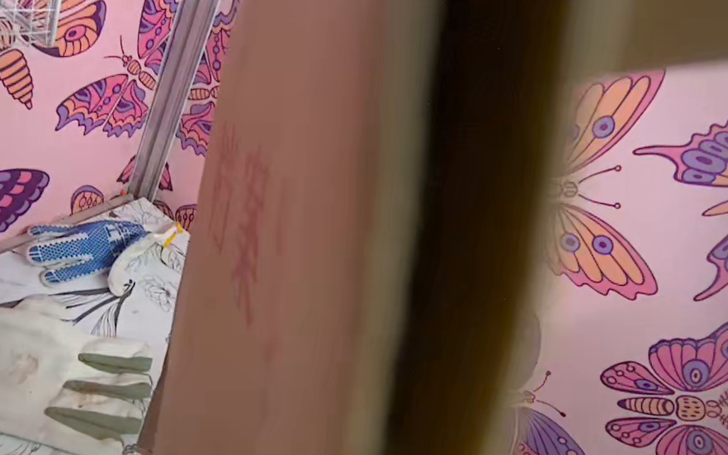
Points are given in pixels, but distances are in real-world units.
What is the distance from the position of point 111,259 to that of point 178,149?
0.231 meters

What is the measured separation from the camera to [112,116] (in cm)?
73.3

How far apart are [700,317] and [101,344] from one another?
0.667 m

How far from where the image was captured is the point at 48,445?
45.8 cm

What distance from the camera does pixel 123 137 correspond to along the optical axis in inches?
30.73

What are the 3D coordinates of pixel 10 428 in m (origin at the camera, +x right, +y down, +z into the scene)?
(-0.324, 0.172, 0.445)

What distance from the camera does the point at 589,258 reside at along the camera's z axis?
715 mm

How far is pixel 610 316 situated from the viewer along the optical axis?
725 millimetres

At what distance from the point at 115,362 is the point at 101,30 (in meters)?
0.366

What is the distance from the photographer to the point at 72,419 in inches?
19.03

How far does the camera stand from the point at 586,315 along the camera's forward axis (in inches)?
28.91

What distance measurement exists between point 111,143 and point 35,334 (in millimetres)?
323

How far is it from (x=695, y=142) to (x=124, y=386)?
2.086 feet

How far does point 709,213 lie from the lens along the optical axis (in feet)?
2.189

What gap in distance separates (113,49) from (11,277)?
292 mm

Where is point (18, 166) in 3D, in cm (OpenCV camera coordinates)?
(-41.3, -7.0, 61.1)

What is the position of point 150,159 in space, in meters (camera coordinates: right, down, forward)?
(-0.340, -0.100, 0.846)

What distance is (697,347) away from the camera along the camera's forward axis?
704 mm
